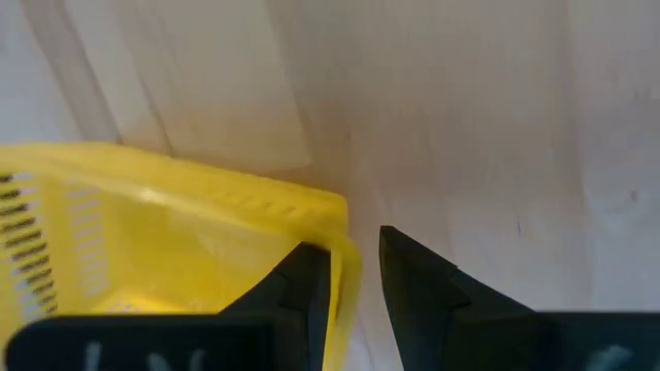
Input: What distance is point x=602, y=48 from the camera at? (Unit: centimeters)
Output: 10.3 cm.
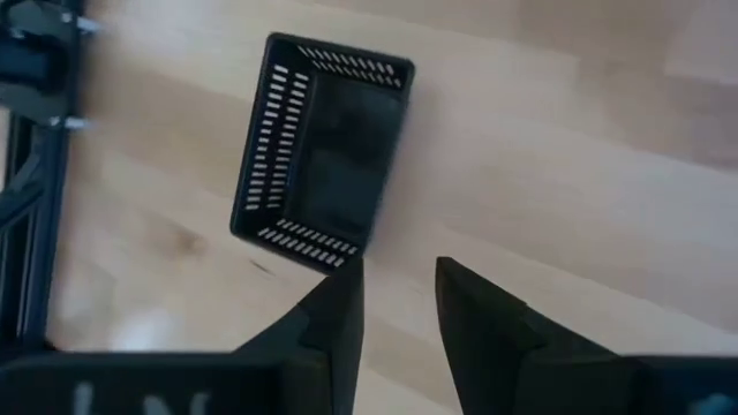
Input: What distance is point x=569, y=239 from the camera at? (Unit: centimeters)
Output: 26.4 cm.
